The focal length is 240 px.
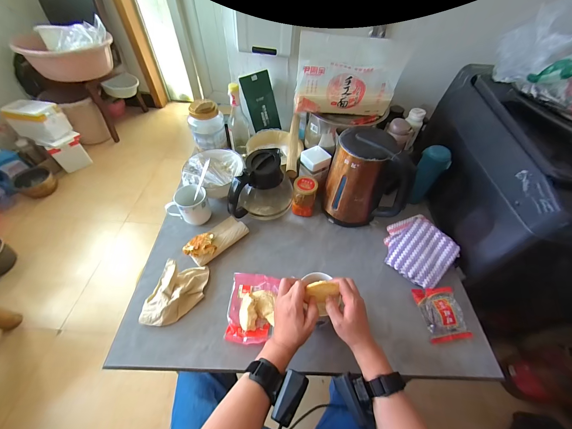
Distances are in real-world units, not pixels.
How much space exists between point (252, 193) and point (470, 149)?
0.566 m

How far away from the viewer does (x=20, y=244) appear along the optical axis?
1272 millimetres

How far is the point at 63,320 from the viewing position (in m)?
1.039

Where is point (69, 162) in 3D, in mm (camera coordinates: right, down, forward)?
(-1445, -348, 1605)

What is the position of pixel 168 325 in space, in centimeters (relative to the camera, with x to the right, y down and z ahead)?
(-24.9, 23.4, 50.9)

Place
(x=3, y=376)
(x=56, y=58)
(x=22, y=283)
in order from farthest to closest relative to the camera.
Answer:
(x=56, y=58) → (x=22, y=283) → (x=3, y=376)

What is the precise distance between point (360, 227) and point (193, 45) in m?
2.061

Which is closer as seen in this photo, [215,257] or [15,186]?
[215,257]

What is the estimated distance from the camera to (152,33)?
1.900 m

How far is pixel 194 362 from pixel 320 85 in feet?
2.177

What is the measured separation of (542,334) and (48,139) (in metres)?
2.642

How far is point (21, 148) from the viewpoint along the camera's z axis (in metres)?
1.550

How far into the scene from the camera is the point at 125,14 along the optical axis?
1737mm

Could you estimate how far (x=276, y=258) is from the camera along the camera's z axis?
623 millimetres

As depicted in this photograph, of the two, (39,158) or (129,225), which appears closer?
(129,225)

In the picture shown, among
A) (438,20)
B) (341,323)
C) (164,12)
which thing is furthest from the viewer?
(164,12)

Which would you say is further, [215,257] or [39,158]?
[39,158]

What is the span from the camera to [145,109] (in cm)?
209.0

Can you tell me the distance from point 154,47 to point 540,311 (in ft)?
9.294

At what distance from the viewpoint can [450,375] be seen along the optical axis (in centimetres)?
48.0

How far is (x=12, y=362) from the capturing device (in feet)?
3.074

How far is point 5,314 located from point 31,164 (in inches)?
41.09

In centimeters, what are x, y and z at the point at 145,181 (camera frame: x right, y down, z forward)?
(-92.9, -21.7, 158.8)
